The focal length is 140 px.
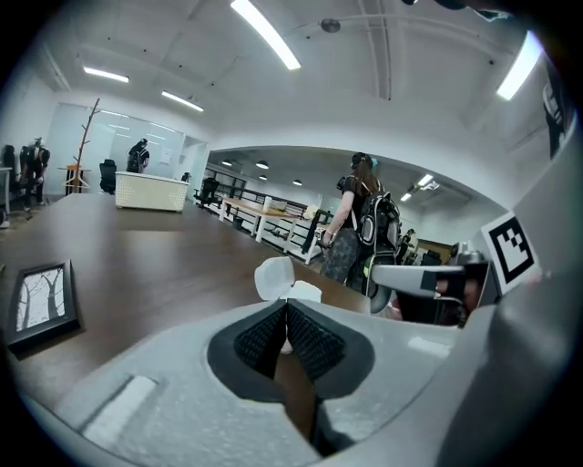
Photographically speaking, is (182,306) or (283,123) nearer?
(182,306)

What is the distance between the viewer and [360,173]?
933 mm

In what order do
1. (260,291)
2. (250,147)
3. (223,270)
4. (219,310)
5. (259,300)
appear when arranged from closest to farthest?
1. (260,291)
2. (219,310)
3. (259,300)
4. (223,270)
5. (250,147)

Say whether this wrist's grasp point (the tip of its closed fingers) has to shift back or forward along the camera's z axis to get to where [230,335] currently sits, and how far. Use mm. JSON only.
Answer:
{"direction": "back", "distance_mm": 57}

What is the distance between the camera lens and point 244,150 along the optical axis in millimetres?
3494

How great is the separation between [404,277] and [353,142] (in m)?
2.661

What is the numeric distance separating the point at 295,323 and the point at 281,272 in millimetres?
94

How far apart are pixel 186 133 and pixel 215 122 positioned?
1053 millimetres

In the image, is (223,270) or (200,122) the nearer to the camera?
(223,270)

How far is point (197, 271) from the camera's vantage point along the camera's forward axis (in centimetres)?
24.4

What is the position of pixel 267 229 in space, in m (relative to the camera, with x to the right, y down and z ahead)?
(-0.533, -0.053, 3.423)

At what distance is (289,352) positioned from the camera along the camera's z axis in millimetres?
143

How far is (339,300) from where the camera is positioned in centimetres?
29.2

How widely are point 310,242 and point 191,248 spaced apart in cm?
230.0

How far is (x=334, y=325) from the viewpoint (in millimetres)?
62

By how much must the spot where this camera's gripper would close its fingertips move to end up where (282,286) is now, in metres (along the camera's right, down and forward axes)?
(-0.016, 0.020, 0.064)

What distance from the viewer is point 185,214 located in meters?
0.576

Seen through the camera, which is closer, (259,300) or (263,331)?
(263,331)

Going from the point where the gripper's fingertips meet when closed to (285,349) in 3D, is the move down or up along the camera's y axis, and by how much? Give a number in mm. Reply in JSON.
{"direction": "down", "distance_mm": 99}

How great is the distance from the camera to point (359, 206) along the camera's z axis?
0.935m

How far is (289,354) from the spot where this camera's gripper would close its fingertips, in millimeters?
108

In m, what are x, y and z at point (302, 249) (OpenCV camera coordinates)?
(0.273, 0.344, 2.598)

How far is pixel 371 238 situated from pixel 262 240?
2.430 meters

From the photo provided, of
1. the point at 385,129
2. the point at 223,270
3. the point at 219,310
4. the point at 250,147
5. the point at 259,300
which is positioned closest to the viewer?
the point at 219,310

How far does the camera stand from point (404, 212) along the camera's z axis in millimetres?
3888

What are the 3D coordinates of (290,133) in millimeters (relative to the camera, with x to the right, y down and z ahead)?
(34, -2103, 2591)

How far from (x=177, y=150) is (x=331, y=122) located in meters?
4.395
